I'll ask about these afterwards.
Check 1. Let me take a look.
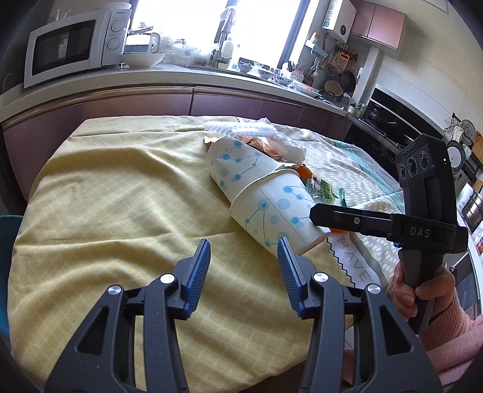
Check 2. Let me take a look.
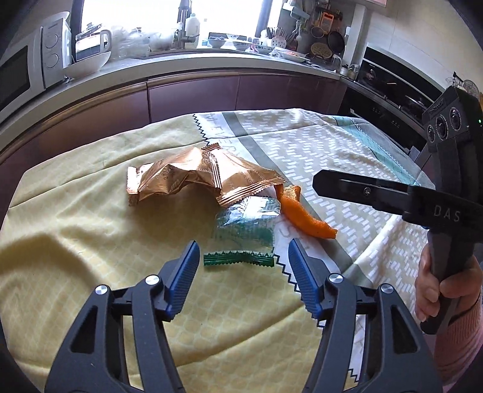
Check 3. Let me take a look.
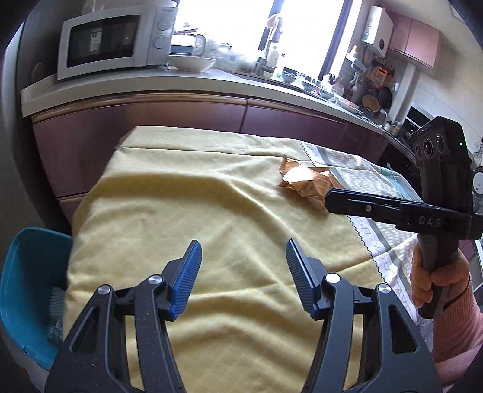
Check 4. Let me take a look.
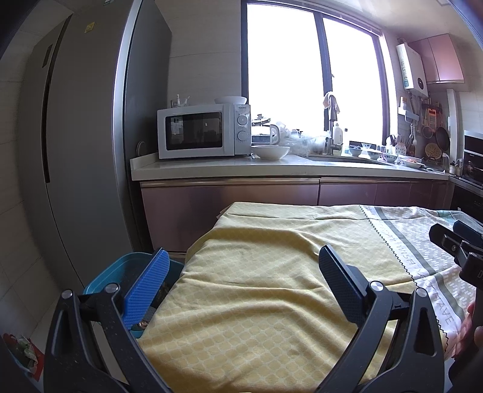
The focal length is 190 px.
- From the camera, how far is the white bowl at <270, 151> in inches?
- around 31.9 in
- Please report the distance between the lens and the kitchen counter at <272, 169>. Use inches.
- around 26.7 in
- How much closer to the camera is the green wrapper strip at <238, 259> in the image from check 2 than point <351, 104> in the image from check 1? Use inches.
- 57.7 in
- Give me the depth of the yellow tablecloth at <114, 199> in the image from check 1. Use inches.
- around 6.5 in
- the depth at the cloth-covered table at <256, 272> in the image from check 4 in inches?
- around 10.0 in
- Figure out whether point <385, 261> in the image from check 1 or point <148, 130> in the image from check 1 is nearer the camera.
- point <385, 261> in the image from check 1
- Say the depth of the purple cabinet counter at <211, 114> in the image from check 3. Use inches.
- around 21.4 in
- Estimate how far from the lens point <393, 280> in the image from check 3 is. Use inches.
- around 7.5 in
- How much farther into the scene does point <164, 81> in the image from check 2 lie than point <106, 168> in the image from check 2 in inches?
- around 8.9 in
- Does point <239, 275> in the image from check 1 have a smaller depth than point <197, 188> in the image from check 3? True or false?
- true
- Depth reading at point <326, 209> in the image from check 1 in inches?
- around 5.6 in
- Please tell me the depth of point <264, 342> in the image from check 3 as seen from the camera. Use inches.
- around 4.5 in
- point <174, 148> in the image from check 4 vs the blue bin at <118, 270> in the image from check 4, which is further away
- point <174, 148> in the image from check 4
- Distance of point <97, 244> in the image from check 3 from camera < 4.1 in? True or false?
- false
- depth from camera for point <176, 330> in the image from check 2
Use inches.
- around 4.0 in
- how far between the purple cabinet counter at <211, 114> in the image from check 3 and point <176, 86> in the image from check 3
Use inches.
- around 6.0 in
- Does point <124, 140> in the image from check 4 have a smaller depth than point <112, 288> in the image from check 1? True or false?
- false
